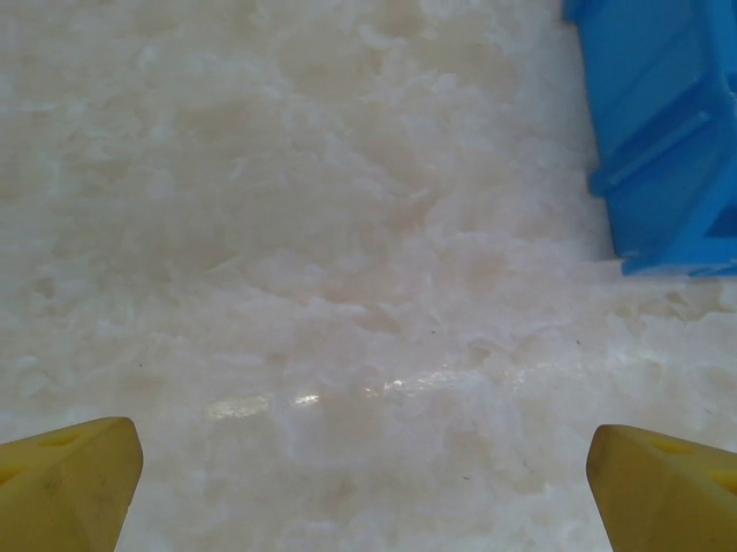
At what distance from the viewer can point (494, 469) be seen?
10.34 inches

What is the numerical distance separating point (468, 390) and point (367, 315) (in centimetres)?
7.5

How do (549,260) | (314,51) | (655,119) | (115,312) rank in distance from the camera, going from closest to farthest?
(655,119)
(115,312)
(549,260)
(314,51)

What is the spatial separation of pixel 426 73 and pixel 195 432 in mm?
279

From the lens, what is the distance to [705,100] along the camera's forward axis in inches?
7.95

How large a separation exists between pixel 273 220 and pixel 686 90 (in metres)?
0.228

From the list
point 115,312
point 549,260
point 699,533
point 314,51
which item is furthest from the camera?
point 314,51

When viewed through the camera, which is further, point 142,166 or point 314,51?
point 314,51

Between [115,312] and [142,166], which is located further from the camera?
[142,166]

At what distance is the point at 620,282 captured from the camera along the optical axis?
0.290m

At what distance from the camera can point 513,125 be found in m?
0.310

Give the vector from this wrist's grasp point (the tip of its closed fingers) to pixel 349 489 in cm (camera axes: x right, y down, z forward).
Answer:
(-0.7, 8.5, 16.3)

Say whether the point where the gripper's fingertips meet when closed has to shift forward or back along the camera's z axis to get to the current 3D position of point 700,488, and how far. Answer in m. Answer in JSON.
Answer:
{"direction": "back", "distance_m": 0.027}

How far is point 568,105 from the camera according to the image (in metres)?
0.316

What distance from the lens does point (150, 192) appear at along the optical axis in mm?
288

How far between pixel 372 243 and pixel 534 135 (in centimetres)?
13.7

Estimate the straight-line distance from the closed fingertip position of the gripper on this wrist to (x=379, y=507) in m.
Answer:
0.188

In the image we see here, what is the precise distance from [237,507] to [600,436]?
0.220 metres

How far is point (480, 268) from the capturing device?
288 millimetres

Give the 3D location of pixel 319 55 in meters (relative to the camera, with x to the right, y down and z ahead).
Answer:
(-0.029, -0.157, 0.315)

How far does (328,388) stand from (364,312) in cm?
5.0

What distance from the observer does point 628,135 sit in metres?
0.266

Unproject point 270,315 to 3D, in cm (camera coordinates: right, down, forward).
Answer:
(-5.5, 2.2, 27.5)

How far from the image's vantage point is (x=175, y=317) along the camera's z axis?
27.2 centimetres

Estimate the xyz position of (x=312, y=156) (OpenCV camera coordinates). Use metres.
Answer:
(-0.032, -0.081, 0.299)

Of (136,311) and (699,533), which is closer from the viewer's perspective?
(699,533)

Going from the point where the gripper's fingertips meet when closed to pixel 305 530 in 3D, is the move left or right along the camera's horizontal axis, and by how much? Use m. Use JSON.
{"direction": "left", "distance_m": 0.032}
